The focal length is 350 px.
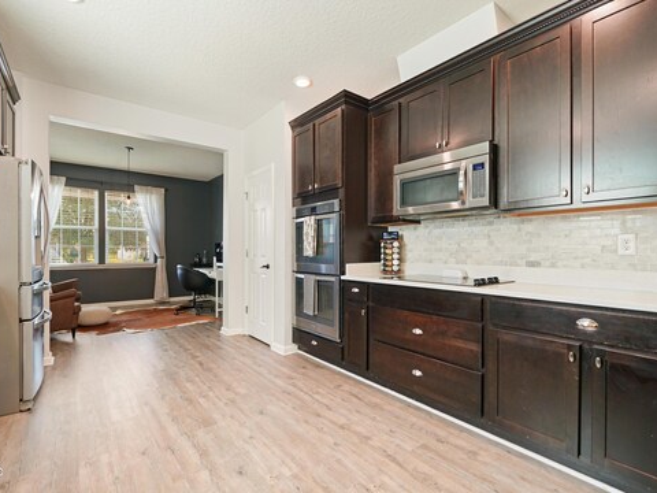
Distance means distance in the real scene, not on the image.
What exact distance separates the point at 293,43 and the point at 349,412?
2796mm

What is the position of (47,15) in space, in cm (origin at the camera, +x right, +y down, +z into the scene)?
(-196, -160, 231)

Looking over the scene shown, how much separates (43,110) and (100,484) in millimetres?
3393

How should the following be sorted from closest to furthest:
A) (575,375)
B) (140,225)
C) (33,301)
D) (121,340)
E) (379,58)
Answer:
(575,375) → (33,301) → (379,58) → (121,340) → (140,225)

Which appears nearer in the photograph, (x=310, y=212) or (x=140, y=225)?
(x=310, y=212)

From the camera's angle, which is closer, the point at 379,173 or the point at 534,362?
the point at 534,362

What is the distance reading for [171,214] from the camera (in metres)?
7.15

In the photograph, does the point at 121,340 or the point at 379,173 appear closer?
the point at 379,173

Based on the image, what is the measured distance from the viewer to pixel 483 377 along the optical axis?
2.06 m

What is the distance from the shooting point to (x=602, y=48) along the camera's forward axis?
1.88 meters

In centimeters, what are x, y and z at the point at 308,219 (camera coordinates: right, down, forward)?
(-21, -26, 340)

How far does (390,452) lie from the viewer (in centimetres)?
190

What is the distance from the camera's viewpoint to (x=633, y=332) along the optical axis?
1.56m

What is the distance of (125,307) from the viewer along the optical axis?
636 centimetres

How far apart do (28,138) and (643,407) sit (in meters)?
4.73

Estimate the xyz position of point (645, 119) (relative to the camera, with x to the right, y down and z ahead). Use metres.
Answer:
(1.54, -0.62, 1.76)

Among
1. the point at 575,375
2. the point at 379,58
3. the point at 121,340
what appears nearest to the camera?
the point at 575,375

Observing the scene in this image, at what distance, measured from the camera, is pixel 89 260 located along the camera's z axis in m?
6.36

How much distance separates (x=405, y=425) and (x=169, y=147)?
5.04 metres

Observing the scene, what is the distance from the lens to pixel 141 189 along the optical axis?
21.9 feet

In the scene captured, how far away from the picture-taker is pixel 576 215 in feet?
7.35

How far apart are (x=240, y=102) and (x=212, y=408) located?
305cm

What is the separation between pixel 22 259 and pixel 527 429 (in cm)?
325
